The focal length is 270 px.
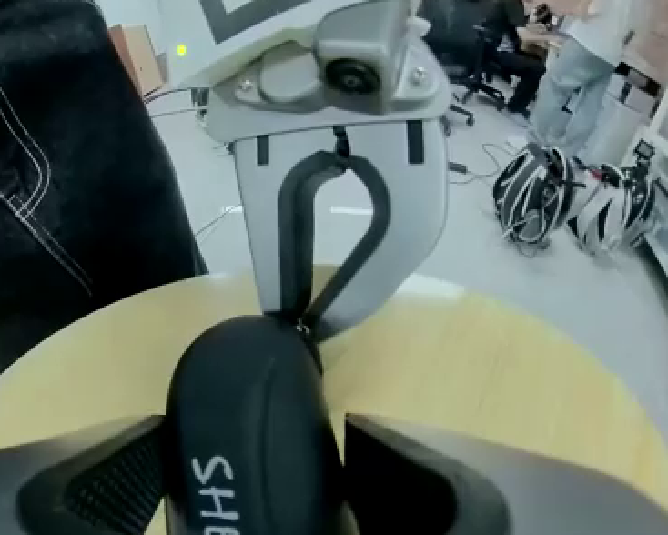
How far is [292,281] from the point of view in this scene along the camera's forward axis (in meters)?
0.128

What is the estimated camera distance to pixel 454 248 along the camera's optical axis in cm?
121.6

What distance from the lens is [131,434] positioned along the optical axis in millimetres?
68

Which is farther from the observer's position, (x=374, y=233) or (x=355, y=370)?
(x=355, y=370)

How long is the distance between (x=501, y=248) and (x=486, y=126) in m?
1.302

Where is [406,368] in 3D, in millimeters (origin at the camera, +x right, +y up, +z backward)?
(43, -56, -154)

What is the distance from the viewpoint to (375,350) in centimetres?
15.9

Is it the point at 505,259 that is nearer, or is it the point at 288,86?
the point at 288,86

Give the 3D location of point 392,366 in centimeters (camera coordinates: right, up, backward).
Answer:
(3.4, -5.5, -15.4)

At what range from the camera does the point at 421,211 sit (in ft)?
0.349

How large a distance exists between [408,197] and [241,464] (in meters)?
0.112

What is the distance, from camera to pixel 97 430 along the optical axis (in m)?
0.061

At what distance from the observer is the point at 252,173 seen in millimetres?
119

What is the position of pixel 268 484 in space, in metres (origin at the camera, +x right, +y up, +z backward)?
(-0.018, -0.073, -0.075)

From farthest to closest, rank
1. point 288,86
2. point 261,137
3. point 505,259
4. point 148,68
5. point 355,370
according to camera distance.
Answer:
1. point 148,68
2. point 505,259
3. point 355,370
4. point 261,137
5. point 288,86

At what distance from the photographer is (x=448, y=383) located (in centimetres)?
15.1

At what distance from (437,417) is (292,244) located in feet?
0.420

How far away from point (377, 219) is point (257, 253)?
56 millimetres

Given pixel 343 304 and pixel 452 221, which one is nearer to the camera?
pixel 343 304

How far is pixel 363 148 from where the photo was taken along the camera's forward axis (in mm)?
106

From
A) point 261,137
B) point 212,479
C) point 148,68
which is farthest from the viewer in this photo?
point 148,68

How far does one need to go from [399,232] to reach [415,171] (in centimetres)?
2.3

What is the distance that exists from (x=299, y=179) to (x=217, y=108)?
0.055m
